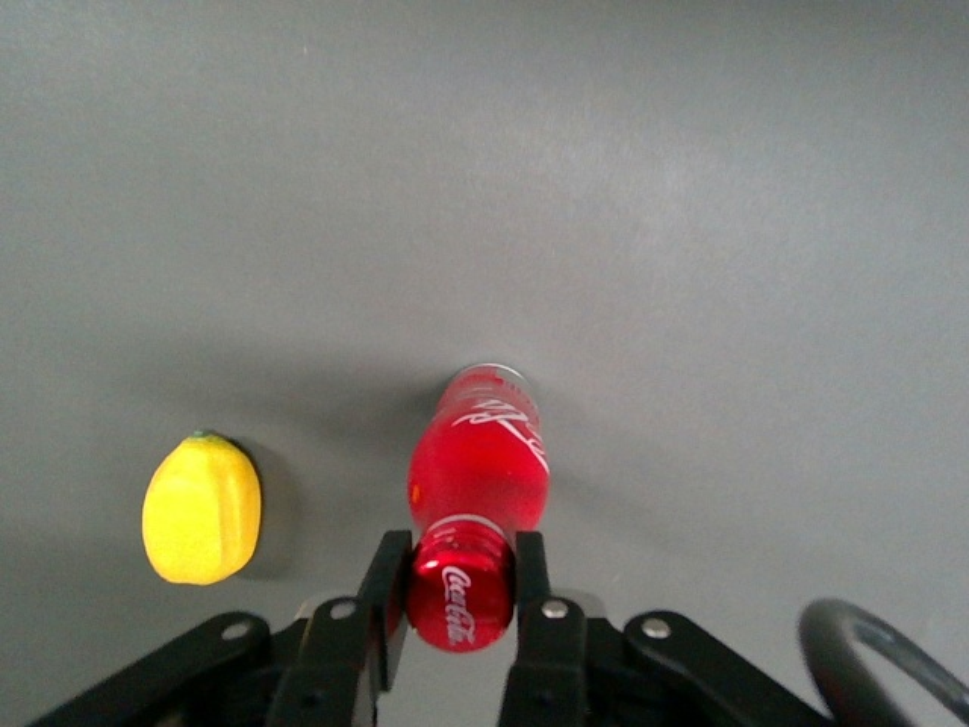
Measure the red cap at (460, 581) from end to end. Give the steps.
Real size ≈ 3.0 cm
Opposite edges: (460, 517), (460, 652)
Size in the image = 652 - 517 = 135 px
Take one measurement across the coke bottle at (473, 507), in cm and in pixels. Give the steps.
Real size ≈ 4.2 cm
Opposite edges: (411, 507), (544, 507)
Size in the image = 544 - 411 = 133 px
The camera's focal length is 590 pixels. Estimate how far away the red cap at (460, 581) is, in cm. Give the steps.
Distance from the camera = focal length * real size / size in the image = 590 * 3.0 / 135 = 13.1 cm
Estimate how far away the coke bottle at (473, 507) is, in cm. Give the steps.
Distance from the camera = focal length * real size / size in the image = 590 * 4.2 / 133 = 18.6 cm
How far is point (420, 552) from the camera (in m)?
0.135
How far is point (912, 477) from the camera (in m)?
0.320
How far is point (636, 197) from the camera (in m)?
0.293
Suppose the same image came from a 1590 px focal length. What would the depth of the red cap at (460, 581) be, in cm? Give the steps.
Distance from the camera = focal length * real size / size in the image = 1590 * 3.0 / 135 = 35.3 cm
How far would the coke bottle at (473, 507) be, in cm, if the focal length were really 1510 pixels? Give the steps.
Distance from the camera = focal length * real size / size in the image = 1510 * 4.2 / 133 = 47.7 cm
